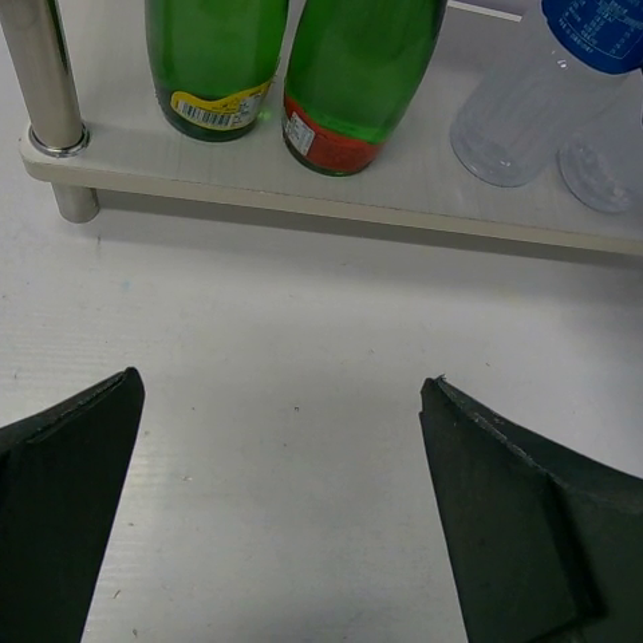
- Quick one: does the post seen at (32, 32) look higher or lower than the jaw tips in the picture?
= higher
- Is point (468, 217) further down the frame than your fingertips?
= no
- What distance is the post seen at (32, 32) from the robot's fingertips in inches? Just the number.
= 7.4
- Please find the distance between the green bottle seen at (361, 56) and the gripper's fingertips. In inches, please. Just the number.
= 6.7
